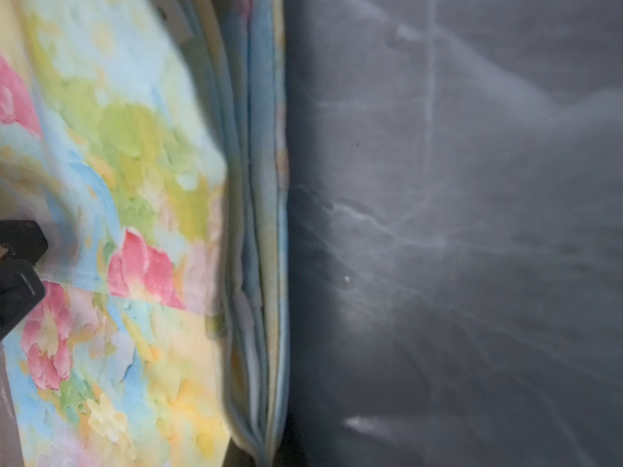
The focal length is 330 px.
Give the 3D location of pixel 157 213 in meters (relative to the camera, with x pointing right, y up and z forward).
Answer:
(-0.040, 0.005, 0.080)

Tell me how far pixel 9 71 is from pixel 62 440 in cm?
15.0

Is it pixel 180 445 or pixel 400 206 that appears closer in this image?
pixel 400 206

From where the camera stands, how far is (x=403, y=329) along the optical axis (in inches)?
3.00

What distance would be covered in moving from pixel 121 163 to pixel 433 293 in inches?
3.19

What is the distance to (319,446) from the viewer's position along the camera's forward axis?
0.091 metres

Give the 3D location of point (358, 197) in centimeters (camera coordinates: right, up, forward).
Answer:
(1.0, 0.8, 7.6)

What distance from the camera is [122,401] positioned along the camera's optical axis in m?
0.112

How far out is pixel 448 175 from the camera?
6.8 cm

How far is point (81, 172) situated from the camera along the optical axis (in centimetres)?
9.1

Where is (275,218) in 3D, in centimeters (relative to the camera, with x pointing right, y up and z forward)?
(-0.9, 0.3, 7.7)

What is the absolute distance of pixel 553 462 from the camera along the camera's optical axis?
6.6 cm

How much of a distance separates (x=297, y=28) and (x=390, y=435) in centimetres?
9.2

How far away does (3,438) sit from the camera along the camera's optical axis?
25.7 centimetres

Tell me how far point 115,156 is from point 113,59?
0.023 metres

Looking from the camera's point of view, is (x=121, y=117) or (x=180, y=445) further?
(x=180, y=445)

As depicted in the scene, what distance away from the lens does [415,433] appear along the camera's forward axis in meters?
0.078

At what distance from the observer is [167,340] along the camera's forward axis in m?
0.092

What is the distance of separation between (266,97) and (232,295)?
43 mm

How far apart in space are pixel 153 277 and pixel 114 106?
0.043m

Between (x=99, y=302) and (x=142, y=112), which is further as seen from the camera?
(x=99, y=302)
